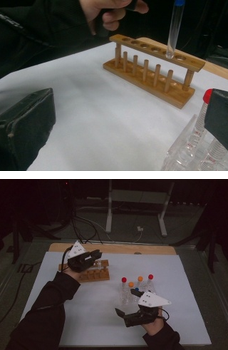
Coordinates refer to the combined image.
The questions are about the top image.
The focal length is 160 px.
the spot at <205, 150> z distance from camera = 18 cm
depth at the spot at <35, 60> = 50 cm
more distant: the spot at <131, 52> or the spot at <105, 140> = The spot at <131, 52>
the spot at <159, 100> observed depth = 35 cm
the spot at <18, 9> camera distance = 24 cm
